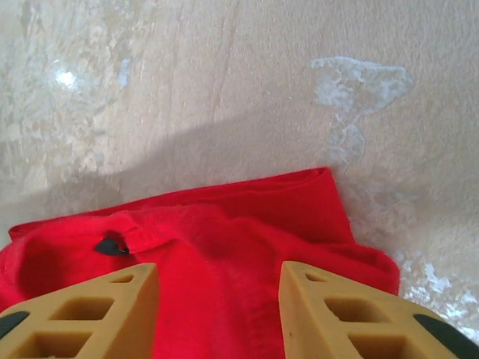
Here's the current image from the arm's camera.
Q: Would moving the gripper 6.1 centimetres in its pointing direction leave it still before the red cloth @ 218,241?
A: No.
